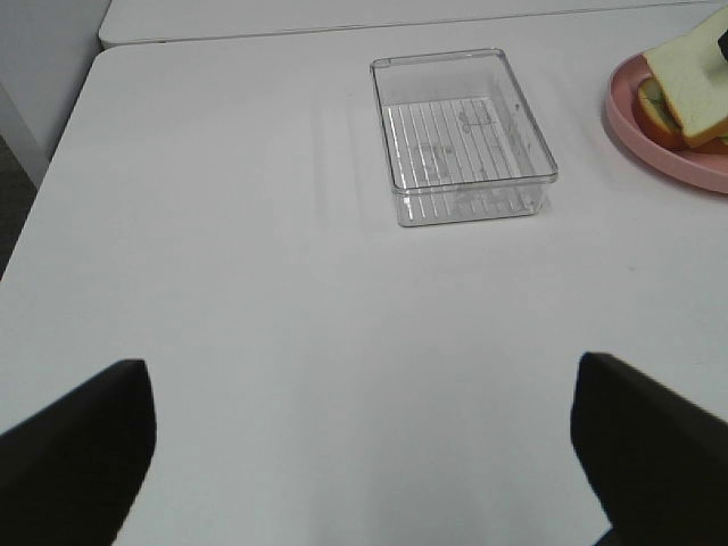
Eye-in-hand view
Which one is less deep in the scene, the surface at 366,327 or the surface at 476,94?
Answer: The surface at 366,327 is closer to the camera.
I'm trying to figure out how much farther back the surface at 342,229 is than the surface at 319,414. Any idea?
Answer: About 10.7 cm.
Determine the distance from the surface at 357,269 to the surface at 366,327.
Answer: About 5.6 cm.
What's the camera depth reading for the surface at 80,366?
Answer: 40.4 cm, roughly.
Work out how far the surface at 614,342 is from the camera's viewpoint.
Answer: 40.2 cm, roughly.
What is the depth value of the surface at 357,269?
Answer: Approximately 45.3 cm.
